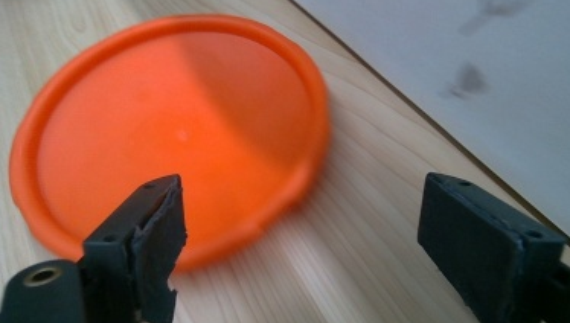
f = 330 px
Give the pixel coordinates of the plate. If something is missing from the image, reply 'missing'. (172,130)
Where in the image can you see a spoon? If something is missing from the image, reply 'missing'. missing
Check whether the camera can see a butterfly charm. No.
